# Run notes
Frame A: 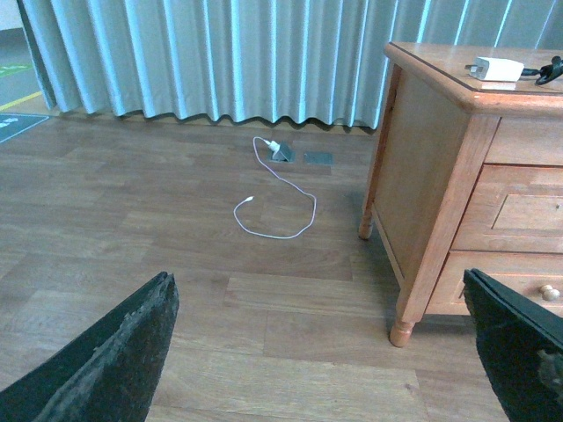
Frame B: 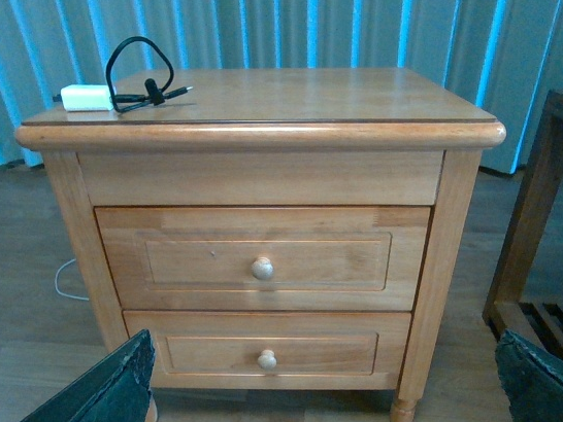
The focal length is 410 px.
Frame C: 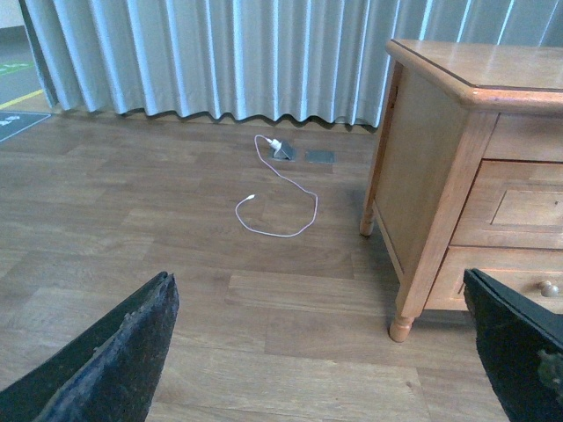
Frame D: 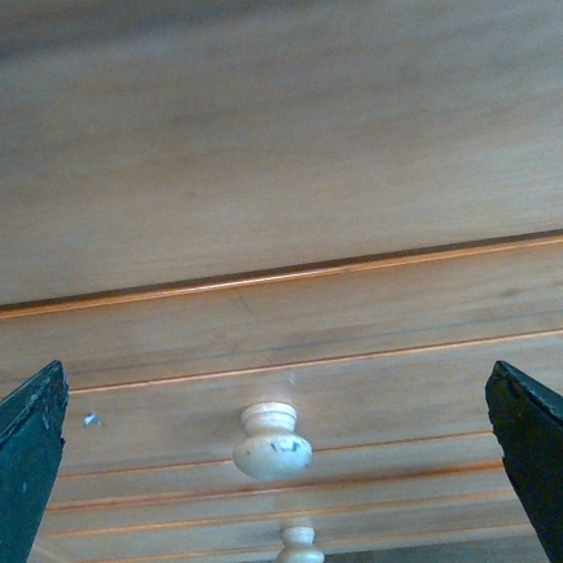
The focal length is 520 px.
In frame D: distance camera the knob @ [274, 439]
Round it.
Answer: About 16 centimetres
